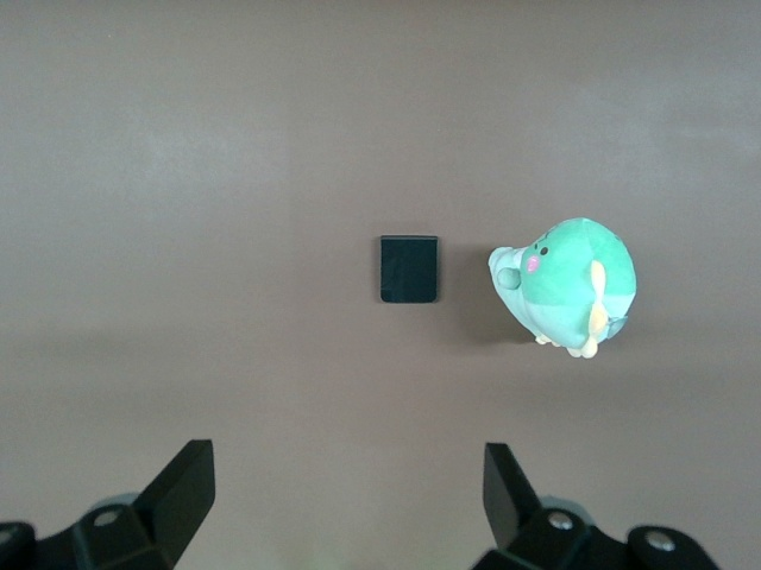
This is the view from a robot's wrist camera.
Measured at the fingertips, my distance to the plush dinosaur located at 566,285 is 12 in.
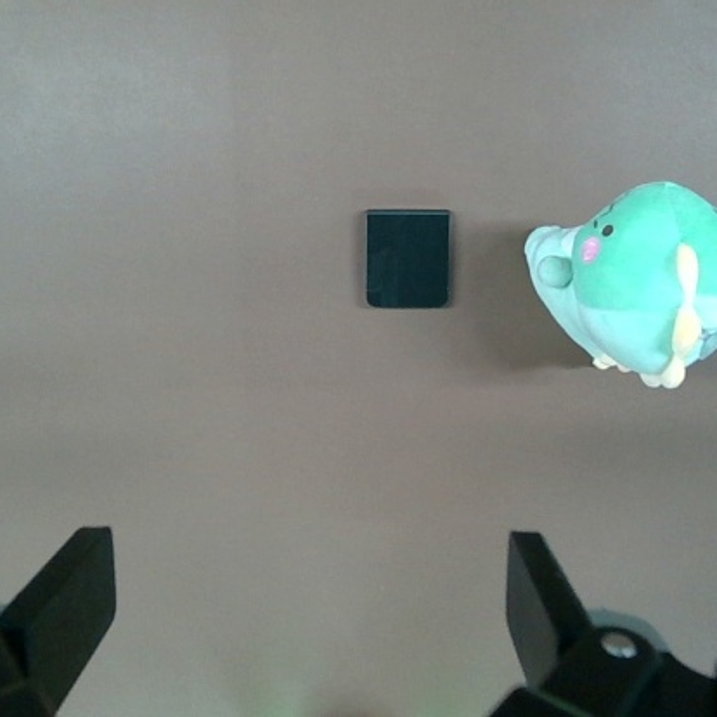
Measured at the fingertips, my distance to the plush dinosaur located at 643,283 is 12 in.
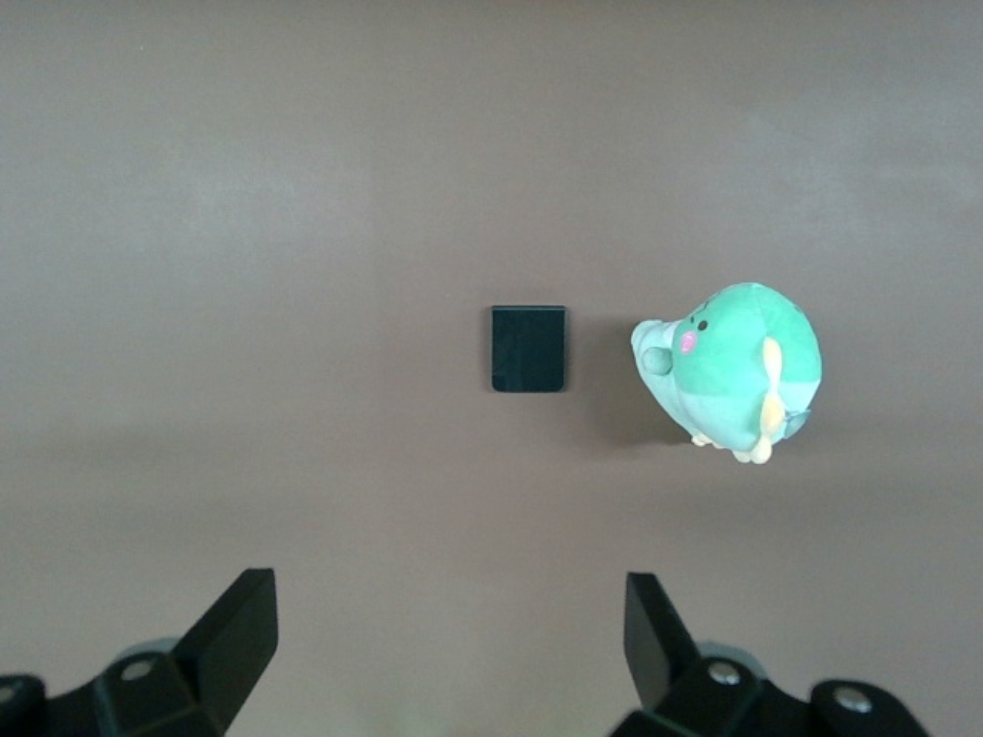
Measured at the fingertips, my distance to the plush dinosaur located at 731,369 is 12 in.
